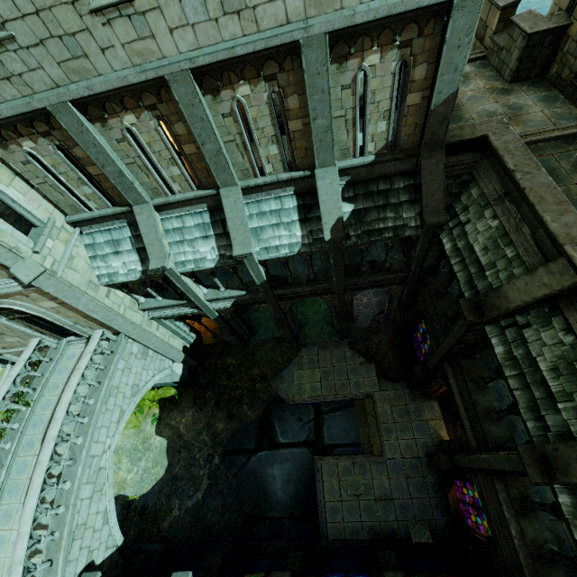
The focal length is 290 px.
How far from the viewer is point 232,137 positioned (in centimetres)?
835

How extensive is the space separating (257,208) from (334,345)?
10427 mm

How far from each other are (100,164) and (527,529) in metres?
15.6

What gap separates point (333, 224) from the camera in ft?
31.5

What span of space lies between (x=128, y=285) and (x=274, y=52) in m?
11.3

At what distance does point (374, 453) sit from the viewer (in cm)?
1452

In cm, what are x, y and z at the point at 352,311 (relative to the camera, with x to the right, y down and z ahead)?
(371, 134, 1686)

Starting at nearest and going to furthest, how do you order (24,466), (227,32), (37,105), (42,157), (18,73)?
1. (227,32)
2. (18,73)
3. (37,105)
4. (42,157)
5. (24,466)

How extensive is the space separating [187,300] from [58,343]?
635 centimetres

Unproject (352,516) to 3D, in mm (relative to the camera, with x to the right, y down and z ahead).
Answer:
(2999, 10591, 13422)

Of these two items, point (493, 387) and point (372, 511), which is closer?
point (493, 387)

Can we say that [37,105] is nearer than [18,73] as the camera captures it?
No

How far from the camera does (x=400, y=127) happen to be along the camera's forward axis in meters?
8.30

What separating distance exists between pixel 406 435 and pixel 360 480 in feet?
10.4

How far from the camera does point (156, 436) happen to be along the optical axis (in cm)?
1681

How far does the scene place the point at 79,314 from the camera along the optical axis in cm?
1141

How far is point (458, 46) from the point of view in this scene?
6.53m

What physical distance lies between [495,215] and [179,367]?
1617 cm

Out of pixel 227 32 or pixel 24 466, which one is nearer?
pixel 227 32

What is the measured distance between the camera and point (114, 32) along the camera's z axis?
6.06 metres

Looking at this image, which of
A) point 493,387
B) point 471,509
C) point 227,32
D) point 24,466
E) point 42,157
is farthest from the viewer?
point 471,509

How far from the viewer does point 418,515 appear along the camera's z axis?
12992 millimetres

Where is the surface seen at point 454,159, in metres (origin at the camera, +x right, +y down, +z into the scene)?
(5.32, -4.13, 9.22)
